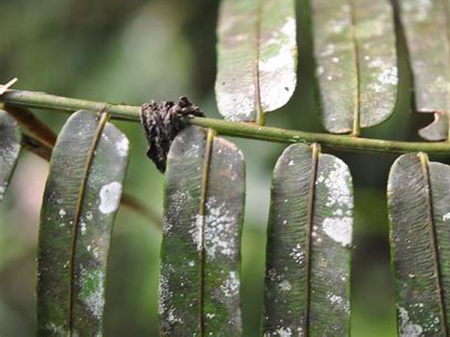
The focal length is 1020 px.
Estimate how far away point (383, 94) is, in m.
0.377
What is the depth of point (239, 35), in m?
0.398
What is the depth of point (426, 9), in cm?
41.5
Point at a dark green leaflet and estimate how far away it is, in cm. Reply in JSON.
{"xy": [79, 225], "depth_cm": 34.2}
